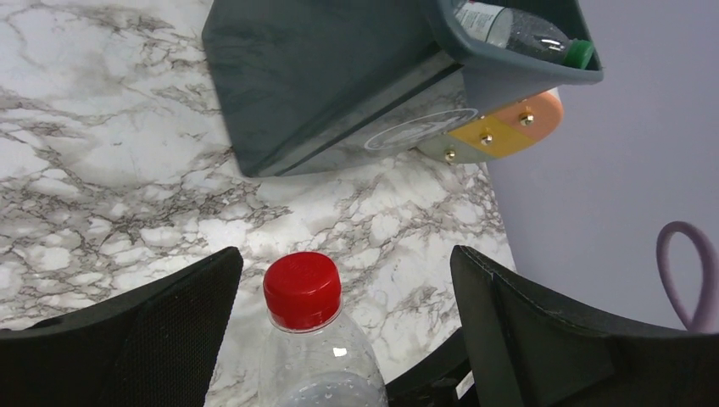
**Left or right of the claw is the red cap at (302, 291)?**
Left.

